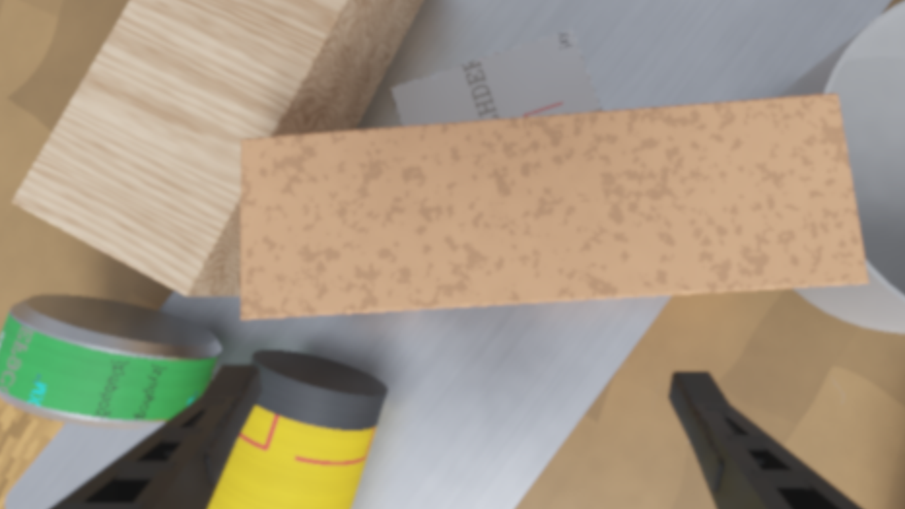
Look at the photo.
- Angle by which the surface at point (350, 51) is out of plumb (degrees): 0
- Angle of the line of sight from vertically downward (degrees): 7
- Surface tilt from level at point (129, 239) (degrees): 0
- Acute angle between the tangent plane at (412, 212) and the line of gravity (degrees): 90
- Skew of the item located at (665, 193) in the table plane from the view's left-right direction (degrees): 3
